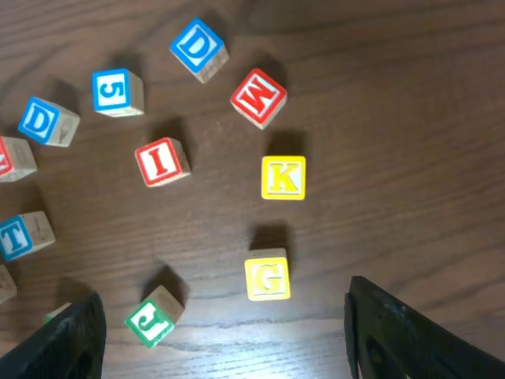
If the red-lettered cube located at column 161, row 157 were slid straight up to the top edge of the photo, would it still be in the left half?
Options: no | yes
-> yes
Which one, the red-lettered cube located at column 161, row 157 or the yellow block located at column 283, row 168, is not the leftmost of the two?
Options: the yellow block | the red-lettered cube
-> the yellow block
